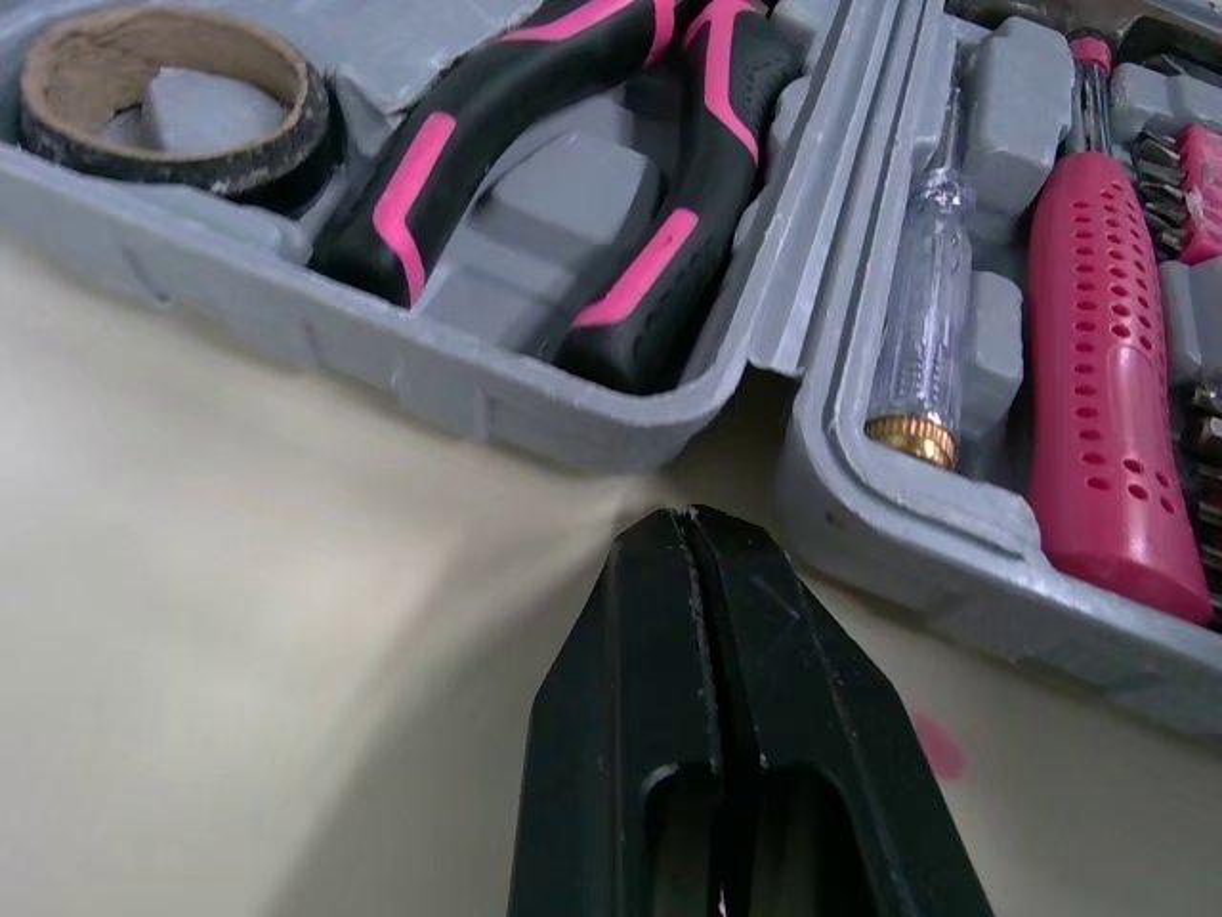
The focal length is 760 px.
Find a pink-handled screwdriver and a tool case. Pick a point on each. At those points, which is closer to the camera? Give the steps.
Pink-handled screwdriver: at (1116, 363), depth ≈ 11.3 cm
Tool case: at (480, 392), depth ≈ 9.2 cm
Comparison: 9.2 < 11.3
Closer to the camera: tool case
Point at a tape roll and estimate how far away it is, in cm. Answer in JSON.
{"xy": [212, 176], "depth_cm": 9.8}
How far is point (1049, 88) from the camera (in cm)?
15.7
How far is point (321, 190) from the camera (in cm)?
11.1
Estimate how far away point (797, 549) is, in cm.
9.8
